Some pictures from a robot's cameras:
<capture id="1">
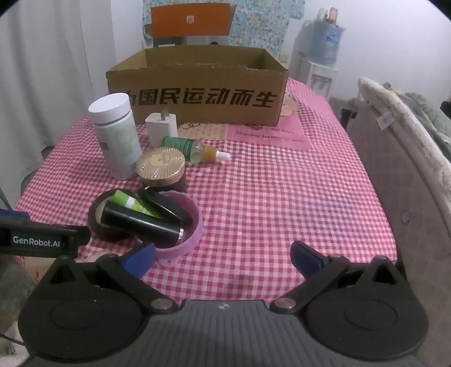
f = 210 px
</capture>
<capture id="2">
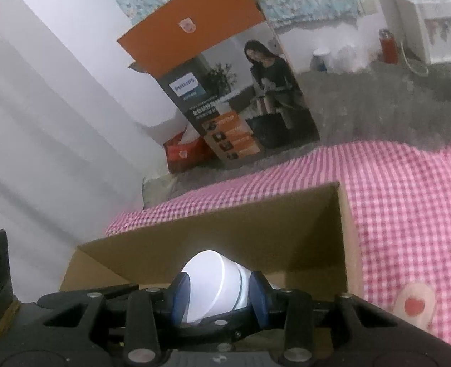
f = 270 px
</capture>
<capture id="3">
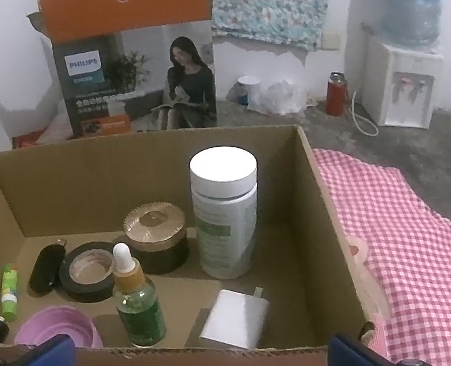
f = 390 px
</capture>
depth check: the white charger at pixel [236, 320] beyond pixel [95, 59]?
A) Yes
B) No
B)
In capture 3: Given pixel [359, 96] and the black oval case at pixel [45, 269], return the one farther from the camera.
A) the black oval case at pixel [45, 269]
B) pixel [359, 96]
B)
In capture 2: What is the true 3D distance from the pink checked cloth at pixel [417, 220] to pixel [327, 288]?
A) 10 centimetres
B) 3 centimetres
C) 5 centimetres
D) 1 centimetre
A)
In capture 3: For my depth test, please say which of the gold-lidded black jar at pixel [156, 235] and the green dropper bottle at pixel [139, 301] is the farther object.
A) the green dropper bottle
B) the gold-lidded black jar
B)
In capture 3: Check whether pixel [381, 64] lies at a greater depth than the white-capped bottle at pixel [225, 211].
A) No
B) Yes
B)
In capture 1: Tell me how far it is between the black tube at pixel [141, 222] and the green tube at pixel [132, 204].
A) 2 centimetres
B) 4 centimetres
A)
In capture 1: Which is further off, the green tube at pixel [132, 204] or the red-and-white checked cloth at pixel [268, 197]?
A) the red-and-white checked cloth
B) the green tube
A)
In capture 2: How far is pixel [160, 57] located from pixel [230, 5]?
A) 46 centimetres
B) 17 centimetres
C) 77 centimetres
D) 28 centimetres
D)
